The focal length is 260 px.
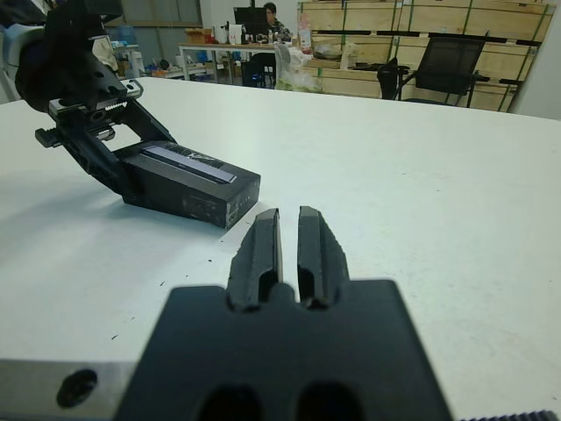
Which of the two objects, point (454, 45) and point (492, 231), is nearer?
point (492, 231)

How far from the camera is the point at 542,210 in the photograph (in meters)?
0.227

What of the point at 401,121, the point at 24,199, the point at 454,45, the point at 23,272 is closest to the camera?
the point at 23,272

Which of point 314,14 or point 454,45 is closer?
point 454,45

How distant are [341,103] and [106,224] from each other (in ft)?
1.740

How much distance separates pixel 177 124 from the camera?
1.410 feet

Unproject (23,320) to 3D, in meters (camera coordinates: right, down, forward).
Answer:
(-0.140, 0.050, 0.132)

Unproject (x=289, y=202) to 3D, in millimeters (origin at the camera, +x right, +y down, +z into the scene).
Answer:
(0, -21, 236)

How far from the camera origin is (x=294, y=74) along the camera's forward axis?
2.403m

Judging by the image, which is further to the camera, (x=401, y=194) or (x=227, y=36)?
(x=227, y=36)

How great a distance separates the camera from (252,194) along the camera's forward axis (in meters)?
0.218

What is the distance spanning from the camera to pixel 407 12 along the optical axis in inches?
83.33

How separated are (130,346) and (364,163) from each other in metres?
0.281

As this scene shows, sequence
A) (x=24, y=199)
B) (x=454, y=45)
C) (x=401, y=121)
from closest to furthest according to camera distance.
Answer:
(x=24, y=199)
(x=401, y=121)
(x=454, y=45)

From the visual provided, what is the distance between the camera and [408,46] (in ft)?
7.253

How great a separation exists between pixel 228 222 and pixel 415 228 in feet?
0.476

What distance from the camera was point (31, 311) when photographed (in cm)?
13.6

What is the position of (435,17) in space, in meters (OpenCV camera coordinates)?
(1.156, -1.651, 2.025)

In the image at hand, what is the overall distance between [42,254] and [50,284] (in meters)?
0.036

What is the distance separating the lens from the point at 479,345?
127 mm

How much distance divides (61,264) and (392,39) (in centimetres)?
285.5

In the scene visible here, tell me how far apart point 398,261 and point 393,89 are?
2.289 m

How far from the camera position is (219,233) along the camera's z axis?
7.67 inches
